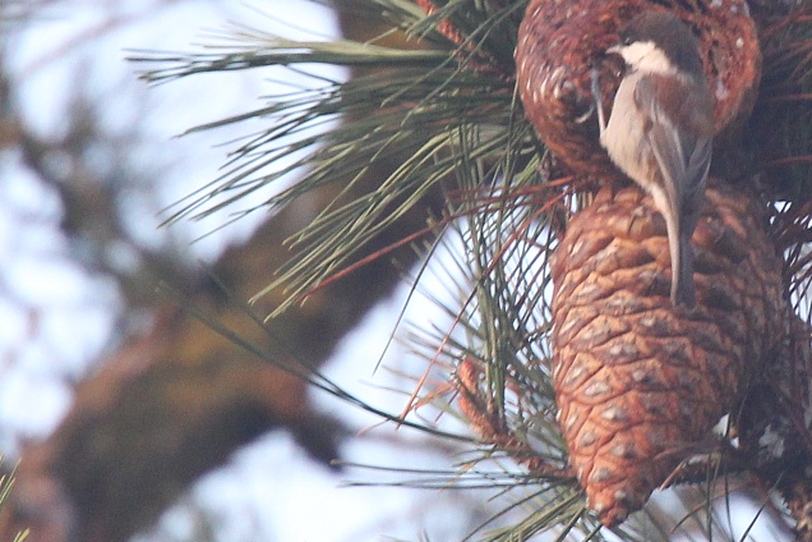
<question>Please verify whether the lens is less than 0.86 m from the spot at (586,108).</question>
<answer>Yes</answer>
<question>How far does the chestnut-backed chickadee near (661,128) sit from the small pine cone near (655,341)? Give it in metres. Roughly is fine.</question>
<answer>0.08 m</answer>
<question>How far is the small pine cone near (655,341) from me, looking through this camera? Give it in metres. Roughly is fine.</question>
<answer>0.66 m</answer>
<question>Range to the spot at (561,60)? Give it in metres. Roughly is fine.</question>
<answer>0.68 m</answer>
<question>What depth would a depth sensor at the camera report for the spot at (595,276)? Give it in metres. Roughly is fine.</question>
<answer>0.69 m</answer>
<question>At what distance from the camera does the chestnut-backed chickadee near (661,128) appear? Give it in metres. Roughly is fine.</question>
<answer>0.66 m</answer>
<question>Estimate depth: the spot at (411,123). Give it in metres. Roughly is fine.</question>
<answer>0.76 m</answer>
